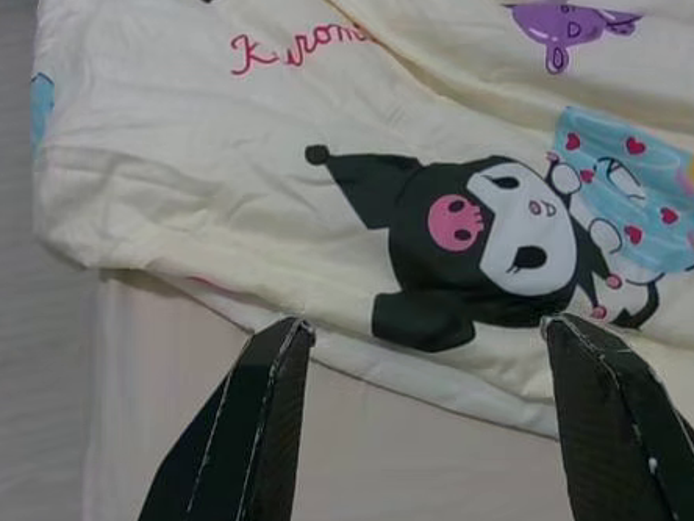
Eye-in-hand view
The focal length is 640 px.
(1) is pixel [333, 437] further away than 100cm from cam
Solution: No.
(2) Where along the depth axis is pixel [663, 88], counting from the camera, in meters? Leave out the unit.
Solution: 0.458
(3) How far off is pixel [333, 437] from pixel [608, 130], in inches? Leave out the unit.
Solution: 11.7
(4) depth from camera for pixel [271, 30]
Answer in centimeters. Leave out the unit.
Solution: 55.3
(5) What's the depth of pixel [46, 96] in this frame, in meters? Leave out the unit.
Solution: 0.600
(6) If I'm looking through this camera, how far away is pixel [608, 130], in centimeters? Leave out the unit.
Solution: 46.1
